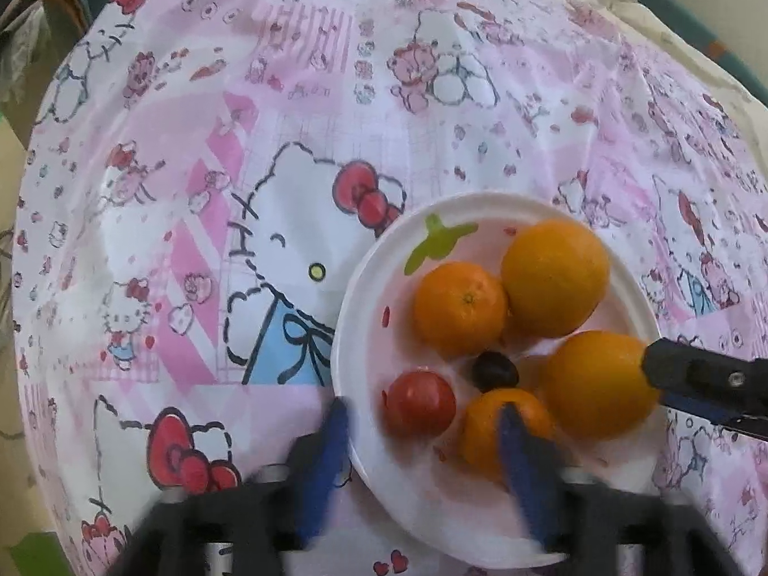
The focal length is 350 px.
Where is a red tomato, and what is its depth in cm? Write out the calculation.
Position in the image: (419, 405)
Opposite edges: (383, 403), (456, 403)
Span in the image = 456 - 383 = 73 px
Actual span ≈ 3.0 cm
Depth = focal length · actual span / span in the image = 350 · 3.0 / 73 = 14.4 cm
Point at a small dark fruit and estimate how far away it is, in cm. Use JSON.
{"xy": [491, 371], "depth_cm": 16.0}
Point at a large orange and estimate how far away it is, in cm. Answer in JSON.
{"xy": [597, 392], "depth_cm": 13.4}
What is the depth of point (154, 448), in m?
0.098
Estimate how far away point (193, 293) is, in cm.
12.2
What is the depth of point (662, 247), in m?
0.235
